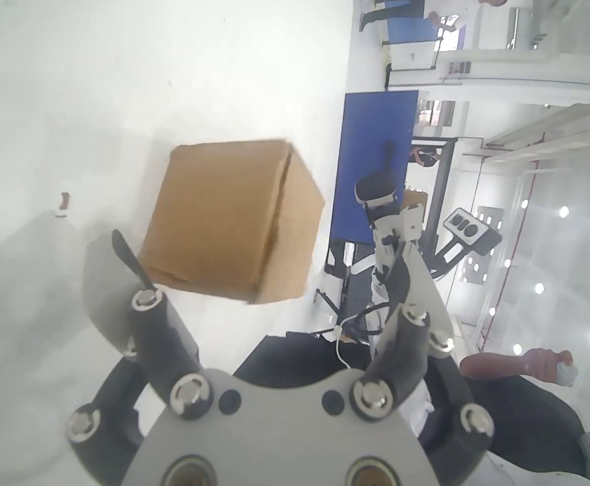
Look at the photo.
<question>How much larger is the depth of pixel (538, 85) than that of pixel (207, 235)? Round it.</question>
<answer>Depth difference is 389 centimeters.</answer>
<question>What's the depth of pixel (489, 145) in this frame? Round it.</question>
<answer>It's 625 centimeters away.</answer>
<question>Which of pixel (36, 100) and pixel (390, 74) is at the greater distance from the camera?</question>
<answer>Pixel (390, 74), by depth.</answer>
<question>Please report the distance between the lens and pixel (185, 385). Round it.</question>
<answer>6 centimeters from the camera.</answer>
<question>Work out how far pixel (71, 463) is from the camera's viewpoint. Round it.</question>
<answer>Around 12 centimeters.</answer>
